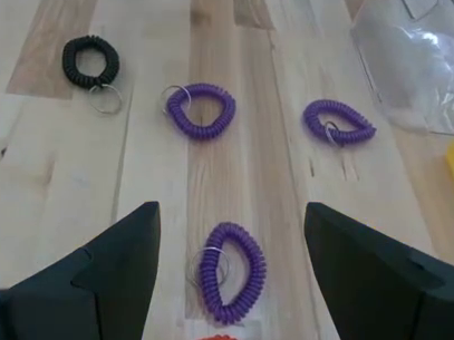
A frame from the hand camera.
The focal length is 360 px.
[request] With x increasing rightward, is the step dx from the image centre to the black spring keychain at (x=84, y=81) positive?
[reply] No
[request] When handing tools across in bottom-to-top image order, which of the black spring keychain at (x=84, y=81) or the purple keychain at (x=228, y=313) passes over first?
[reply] The purple keychain
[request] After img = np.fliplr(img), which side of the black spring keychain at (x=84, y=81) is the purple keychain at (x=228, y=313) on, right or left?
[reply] Left
